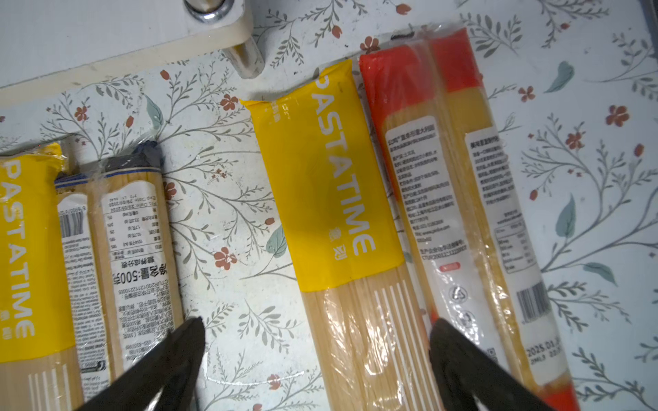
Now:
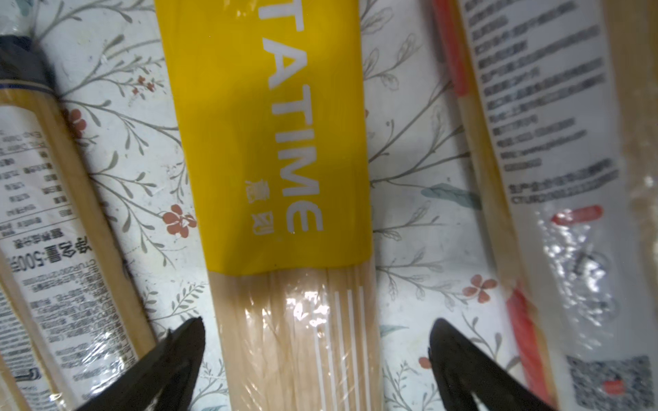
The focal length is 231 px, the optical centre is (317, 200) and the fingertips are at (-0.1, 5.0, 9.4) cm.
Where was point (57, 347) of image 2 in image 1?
[128, 342]
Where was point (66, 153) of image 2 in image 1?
[163, 209]
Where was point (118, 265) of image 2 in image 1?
[176, 286]
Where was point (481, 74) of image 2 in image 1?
[403, 194]
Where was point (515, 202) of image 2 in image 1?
[423, 259]
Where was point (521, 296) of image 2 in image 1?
[433, 311]
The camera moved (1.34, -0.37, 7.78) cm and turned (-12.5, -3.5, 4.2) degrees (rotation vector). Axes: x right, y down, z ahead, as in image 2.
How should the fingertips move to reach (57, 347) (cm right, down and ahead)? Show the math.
Match in image 1: (128, 342)
Lens distortion: small
With the camera's turn undone = (128, 342) rotated by (12.5, 3.5, -4.2) degrees = (175, 286)
Disparity in x = 175 - 57 = 118 px
Pixels from centre = 175 - 317 = -142 px
Depth = (focal length * move right - pixels from centre * move ahead) / disparity = (231 * 1.34 - (-142) * 7.78) / 118 = (309.54 - (-1104.76)) / 118 = 1414.3 / 118 = 12.0 cm
Right of the camera ≈ -13.5 cm
Down from the camera ≈ 7.3 cm
From the fingertips = (right, down, depth) - fingertips = (-13.5, 7.3, 12.0) - (-0.1, 5.0, 9.4) = (-13.4, 2.3, 2.6) cm
Between the fingers? no
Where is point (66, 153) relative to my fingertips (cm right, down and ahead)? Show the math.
Match in image 1: (163, 209)
Lens distortion: small
With the camera's turn undone = (163, 209) rotated by (12.5, 3.5, -4.2) degrees = (180, 169)
Disparity in x = 180 - 66 = 114 px
Pixels from centre = 180 - 317 = -137 px
Depth = (focal length * move right - pixels from centre * move ahead) / disparity = (231 * 1.34 - (-137) * 7.78) / 114 = (309.54 - (-1065.86)) / 114 = 1375.4 / 114 = 12.1 cm
Right of the camera ≈ -13.1 cm
Down from the camera ≈ -2.3 cm
From the fingertips = (right, down, depth) - fingertips = (-13.1, -2.3, 12.1) - (-0.1, 5.0, 9.4) = (-13.0, -7.3, 2.7) cm
Between the fingers? no
